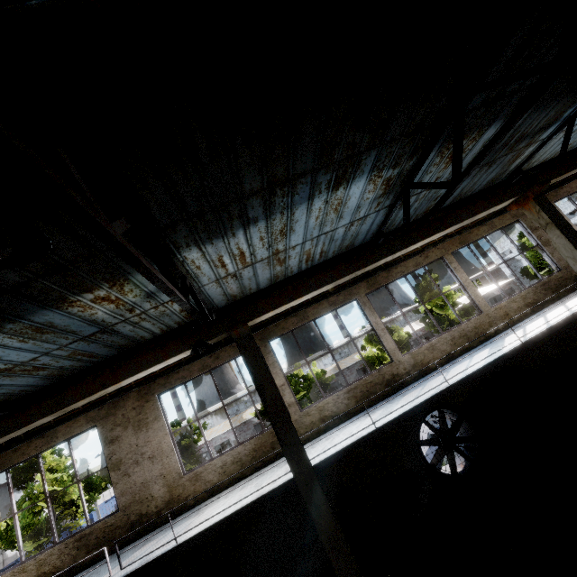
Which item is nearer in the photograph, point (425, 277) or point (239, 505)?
point (239, 505)

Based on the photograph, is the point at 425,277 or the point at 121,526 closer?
the point at 121,526

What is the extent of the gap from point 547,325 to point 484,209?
388 centimetres

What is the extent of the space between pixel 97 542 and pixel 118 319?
653 centimetres

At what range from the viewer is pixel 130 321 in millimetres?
8328

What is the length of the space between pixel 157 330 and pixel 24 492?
25356mm

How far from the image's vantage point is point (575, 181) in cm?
1316

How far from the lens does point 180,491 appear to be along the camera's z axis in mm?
8781

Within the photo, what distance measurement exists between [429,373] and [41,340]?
11579 mm

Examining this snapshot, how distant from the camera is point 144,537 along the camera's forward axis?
825cm

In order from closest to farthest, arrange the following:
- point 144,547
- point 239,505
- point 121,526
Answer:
point 239,505, point 144,547, point 121,526

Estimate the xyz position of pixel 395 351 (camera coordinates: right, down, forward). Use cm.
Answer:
(385, 226, 1039)

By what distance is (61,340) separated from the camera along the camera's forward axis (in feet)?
24.6

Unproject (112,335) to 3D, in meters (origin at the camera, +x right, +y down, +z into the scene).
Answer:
(-5.26, 1.41, 8.61)

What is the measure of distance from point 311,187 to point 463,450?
9.54 metres

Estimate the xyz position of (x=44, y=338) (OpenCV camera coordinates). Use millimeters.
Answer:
(-5950, 1221, 7039)

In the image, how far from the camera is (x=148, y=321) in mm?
8883

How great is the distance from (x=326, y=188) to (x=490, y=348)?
7457 millimetres

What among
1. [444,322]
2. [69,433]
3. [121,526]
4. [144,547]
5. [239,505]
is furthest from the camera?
[444,322]

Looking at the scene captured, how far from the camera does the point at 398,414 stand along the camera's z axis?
744 centimetres

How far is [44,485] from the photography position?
8.77m

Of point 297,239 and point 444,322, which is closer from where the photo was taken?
point 297,239

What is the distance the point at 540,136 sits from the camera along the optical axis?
10.5 m
